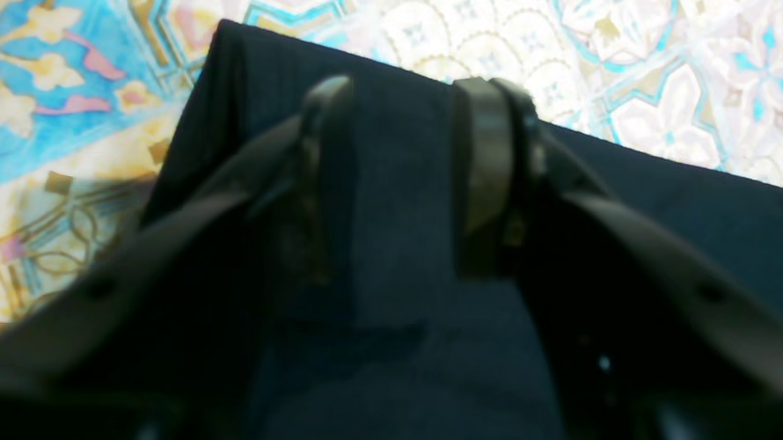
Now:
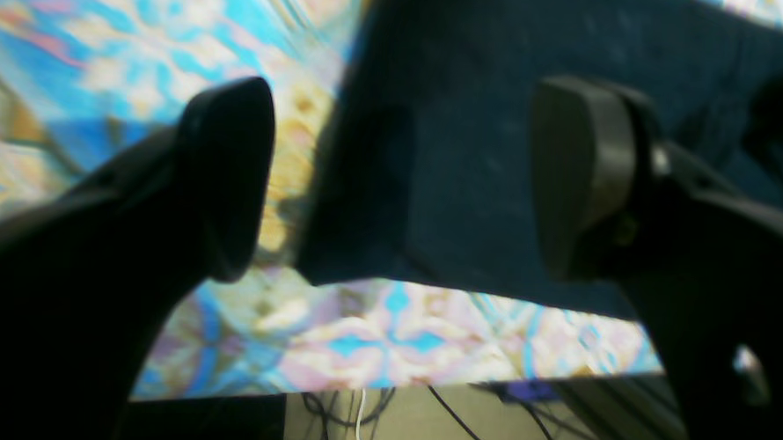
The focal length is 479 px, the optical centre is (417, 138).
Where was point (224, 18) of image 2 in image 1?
[78, 38]
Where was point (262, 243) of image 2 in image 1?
hidden
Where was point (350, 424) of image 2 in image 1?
out of view
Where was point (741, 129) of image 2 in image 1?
hidden
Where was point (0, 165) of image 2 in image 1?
out of view
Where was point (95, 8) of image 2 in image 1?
out of view
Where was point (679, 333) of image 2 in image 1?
on the gripper
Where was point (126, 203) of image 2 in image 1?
on the gripper
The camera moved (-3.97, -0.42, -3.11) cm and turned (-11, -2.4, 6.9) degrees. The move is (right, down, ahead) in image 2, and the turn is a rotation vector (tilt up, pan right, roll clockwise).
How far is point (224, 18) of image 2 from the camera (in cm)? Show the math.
In image 1: (78, 38)
Lens distortion: small
Corrected for the turn = (78, 38) rotated by (11, 2.4, -6.9) degrees = (76, -16)
Parallax in x = 76 − 224 = -148 px
Pixels from centre = 76 − 417 = -341 px
Depth = (focal length × move right − pixels from centre × move ahead) / parallax = (479 × (-3.97) − (-341) × (-3.11)) / (-148) = (-1901.63 − 1060.51) / (-148) = -2962.14 / (-148) = 20.0 cm
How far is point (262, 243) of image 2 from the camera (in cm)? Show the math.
In image 1: hidden, so can't triangulate
Depth ≈ 21.3 cm
